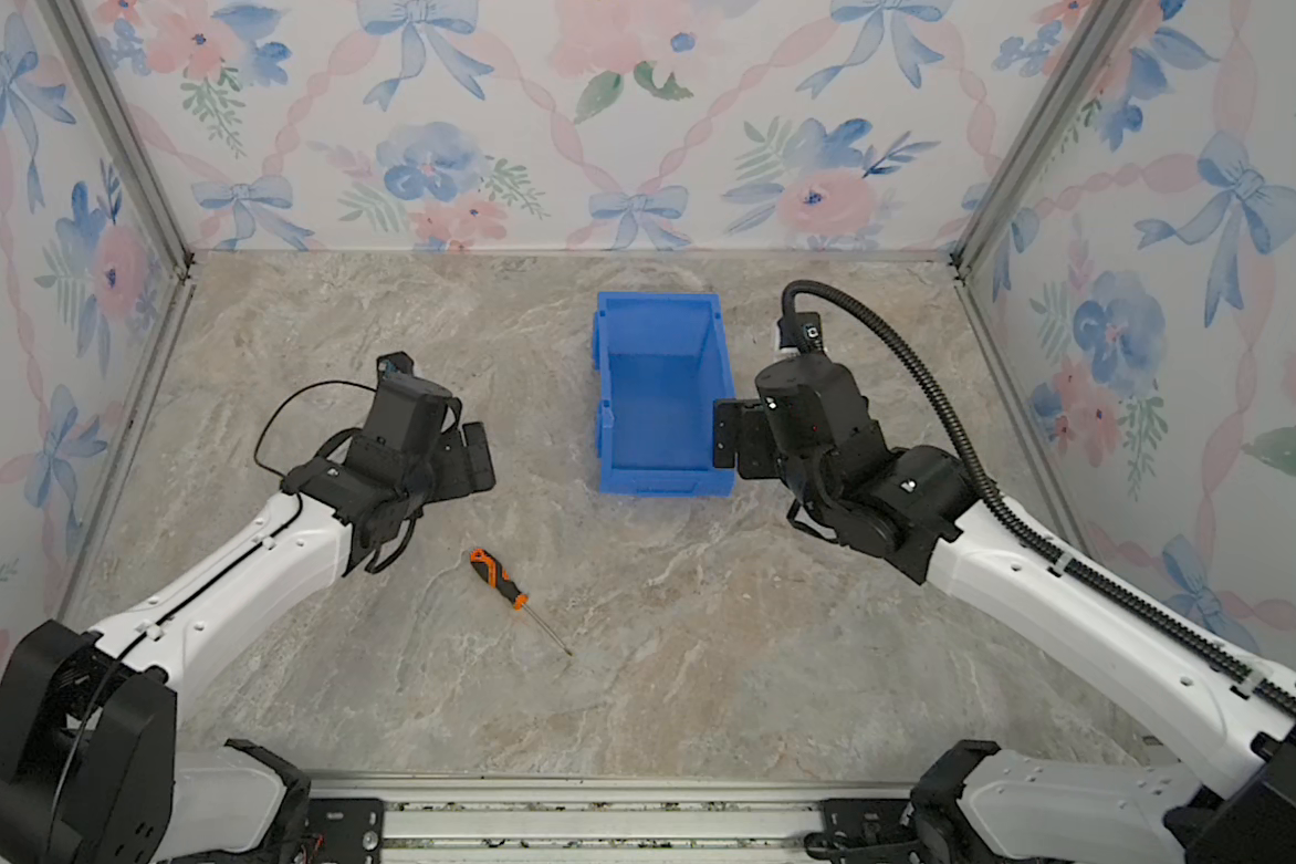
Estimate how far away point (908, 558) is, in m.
0.549
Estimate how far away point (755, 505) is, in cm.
97.7
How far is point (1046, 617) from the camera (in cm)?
48.6
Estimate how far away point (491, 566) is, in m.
0.902
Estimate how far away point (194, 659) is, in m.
0.459
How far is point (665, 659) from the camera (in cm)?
86.5
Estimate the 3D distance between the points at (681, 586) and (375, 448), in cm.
42.5
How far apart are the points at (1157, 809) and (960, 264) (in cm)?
89.2
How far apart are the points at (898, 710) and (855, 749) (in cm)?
6.3
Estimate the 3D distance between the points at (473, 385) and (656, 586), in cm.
34.5
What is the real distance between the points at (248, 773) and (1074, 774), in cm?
59.4
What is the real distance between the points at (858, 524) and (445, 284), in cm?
75.2
